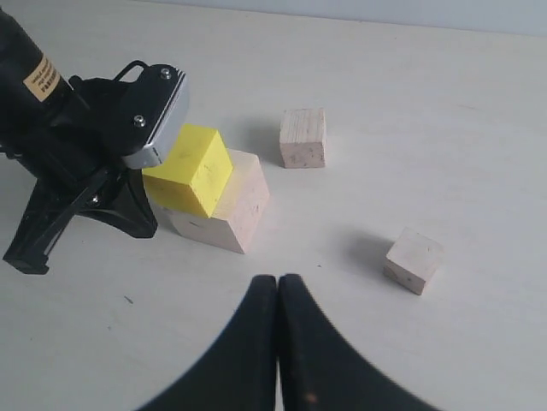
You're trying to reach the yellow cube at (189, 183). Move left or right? left
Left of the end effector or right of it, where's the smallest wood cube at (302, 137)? right
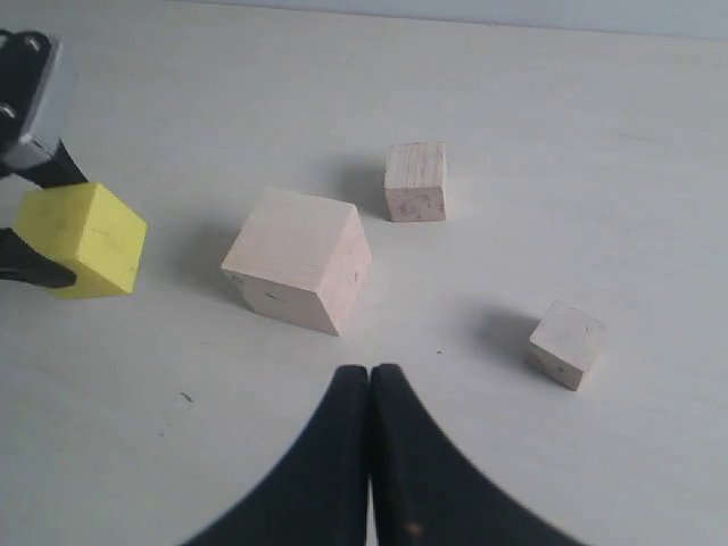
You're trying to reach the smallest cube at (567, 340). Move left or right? right
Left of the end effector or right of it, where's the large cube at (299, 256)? left
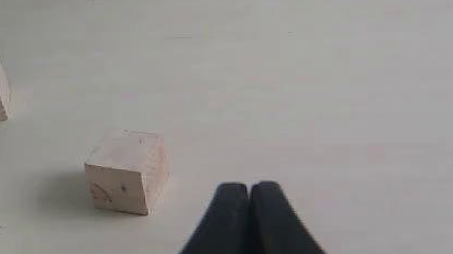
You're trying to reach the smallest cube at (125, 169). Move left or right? left
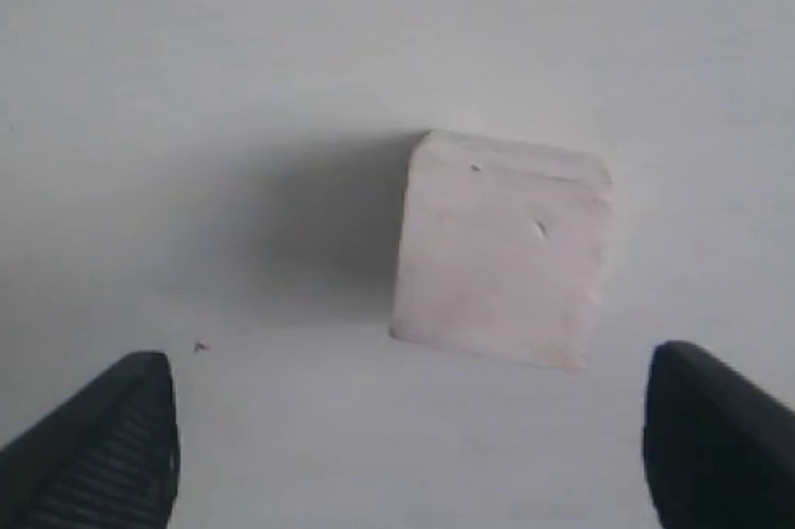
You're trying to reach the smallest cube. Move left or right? right
